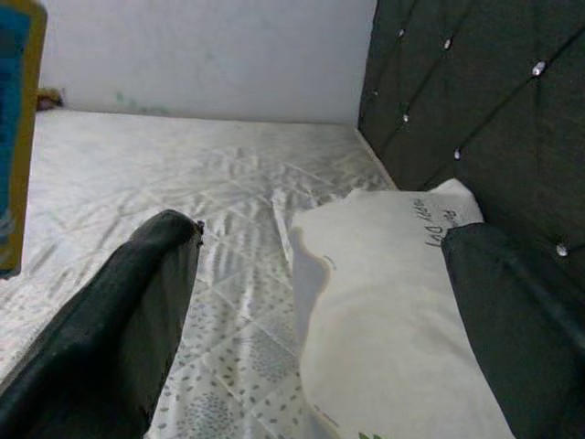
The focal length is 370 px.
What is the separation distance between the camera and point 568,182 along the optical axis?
0.46 m

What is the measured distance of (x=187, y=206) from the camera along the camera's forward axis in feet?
2.67

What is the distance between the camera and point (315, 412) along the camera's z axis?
0.35m

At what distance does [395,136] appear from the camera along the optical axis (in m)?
0.99

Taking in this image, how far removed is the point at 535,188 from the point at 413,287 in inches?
9.88

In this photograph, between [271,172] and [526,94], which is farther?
[271,172]

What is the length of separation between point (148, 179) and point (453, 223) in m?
0.70

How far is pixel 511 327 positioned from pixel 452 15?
808 millimetres

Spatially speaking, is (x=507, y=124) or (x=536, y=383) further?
(x=507, y=124)

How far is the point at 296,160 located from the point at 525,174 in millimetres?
635

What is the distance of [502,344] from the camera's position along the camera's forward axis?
0.08 m

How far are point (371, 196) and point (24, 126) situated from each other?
1.618 ft

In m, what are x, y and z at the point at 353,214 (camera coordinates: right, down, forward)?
(0.088, -0.003, 0.567)

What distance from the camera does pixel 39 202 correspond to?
30.76 inches

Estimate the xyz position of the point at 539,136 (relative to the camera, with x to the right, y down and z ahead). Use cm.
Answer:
(32.7, -10.7, 49.9)

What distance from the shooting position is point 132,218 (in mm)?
759

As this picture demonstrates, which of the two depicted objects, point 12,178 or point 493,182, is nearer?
point 12,178

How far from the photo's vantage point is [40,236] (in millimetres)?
682

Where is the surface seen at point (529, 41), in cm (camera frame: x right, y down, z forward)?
(32.7, -24.4, 52.2)

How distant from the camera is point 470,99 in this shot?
25.87 inches

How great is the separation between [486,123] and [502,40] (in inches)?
4.94

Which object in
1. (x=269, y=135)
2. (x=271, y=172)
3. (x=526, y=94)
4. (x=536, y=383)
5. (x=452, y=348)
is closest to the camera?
(x=536, y=383)

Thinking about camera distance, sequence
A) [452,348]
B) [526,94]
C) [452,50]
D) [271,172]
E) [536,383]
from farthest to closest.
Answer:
[271,172] > [452,50] > [526,94] > [452,348] > [536,383]
